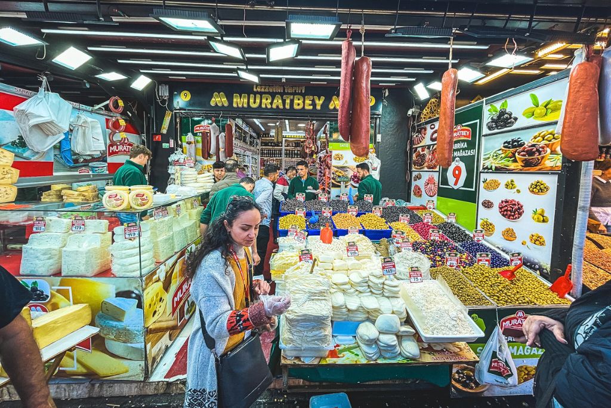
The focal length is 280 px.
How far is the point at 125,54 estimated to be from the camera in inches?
218

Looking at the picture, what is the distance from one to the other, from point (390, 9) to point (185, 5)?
7.65ft

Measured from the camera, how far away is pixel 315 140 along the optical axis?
9.67 m

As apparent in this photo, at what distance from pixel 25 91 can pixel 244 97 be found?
4.30 m

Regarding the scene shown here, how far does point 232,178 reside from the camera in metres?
4.57

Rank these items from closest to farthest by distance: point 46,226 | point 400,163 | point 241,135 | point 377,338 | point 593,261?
1. point 377,338
2. point 46,226
3. point 593,261
4. point 400,163
5. point 241,135

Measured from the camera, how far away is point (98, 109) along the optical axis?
6656 millimetres

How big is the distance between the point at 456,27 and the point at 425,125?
4241 mm

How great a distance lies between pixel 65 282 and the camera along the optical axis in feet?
8.48

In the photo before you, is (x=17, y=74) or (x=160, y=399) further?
(x=17, y=74)

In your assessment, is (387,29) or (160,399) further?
(387,29)

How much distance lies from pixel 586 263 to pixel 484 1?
139 inches

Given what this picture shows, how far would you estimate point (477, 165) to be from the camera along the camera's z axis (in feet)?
15.7

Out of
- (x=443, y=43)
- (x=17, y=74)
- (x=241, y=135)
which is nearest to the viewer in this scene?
(x=443, y=43)

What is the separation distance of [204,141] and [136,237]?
551 cm

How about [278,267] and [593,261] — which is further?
[593,261]

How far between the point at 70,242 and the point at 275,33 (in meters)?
4.14

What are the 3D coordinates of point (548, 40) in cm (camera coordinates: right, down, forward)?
(253, -170, 286)

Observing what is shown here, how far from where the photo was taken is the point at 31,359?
1.20 m

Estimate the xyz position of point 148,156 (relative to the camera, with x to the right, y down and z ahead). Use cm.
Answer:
(-276, -84, 484)

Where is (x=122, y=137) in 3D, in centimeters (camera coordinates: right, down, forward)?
(-477, -174, 718)

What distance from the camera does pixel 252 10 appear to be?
3.40 m

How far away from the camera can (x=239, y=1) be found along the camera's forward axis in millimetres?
3139
